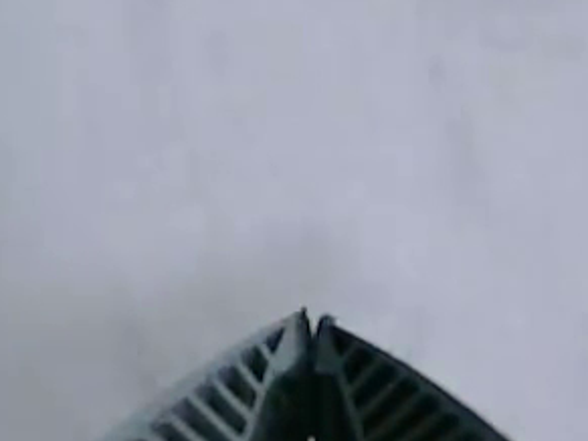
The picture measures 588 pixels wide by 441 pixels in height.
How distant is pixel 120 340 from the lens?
5.84 inches

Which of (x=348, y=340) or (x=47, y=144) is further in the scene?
(x=47, y=144)

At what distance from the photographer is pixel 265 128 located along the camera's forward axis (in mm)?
149

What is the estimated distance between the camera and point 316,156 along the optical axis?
0.481ft

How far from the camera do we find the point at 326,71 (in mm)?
148

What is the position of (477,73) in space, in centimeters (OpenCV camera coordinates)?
(2.9, -2.3, 14.4)

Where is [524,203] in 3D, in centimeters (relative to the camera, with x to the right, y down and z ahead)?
(3.6, -0.3, 14.0)

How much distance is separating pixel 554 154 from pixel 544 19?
0.022m

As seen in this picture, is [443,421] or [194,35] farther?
[194,35]

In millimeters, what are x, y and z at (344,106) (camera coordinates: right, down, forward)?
(8, -18, 147)

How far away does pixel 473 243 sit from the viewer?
5.53 inches

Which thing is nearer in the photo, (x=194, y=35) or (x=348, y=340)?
(x=348, y=340)

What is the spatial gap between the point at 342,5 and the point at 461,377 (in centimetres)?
6.3

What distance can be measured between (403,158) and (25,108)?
0.064 m

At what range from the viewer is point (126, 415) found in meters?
0.147

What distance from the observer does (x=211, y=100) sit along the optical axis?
151mm

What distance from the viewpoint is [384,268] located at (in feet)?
0.467

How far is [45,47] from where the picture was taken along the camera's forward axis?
0.516 feet

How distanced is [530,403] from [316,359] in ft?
0.121

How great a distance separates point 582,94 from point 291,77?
0.047 metres

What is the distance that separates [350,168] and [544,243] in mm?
33
